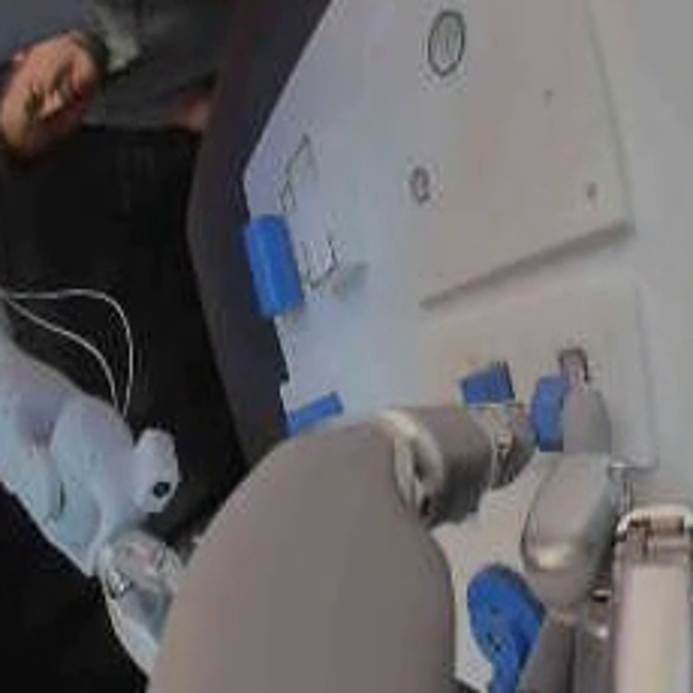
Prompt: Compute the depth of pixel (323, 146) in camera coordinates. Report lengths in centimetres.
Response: It's 24.4 centimetres away.

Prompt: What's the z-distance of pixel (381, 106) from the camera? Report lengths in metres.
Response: Close to 0.208 metres.

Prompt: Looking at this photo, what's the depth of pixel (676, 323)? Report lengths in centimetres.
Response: 10.3 centimetres from the camera.

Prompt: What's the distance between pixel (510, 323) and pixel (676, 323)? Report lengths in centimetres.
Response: ~6.7 centimetres

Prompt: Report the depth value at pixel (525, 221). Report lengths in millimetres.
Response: Estimated at 141 millimetres.

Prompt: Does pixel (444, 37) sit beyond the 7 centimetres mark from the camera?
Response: Yep

